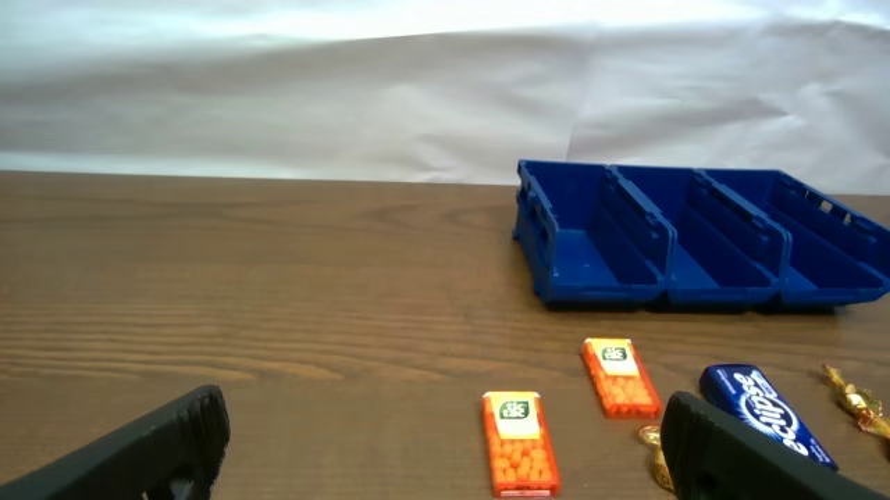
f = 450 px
[request] From the camera's view, which side of the gripper, right or left, is opposite the side the gold-wrapped candy at (650, 432) is on?
A) left
B) right
[reply] A
[request] If the right half of the photo were blacked out, could you still see the blue pack?
A) yes
B) no
[reply] B
[request] Which gripper side, left or right, should face away from the blue pack for a sideways push, as the camera sees it?
A) left
B) right
[reply] A
